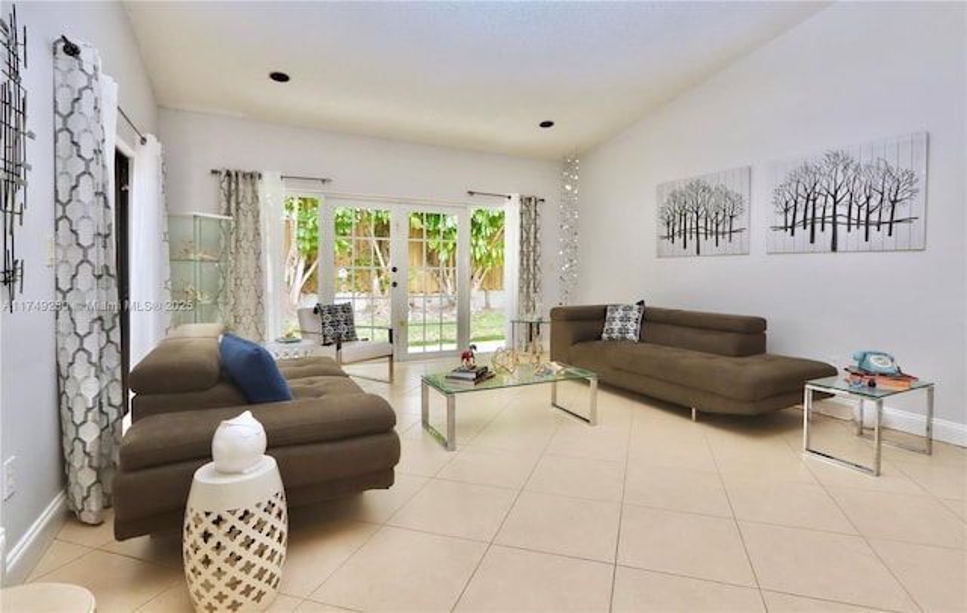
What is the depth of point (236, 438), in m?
1.391
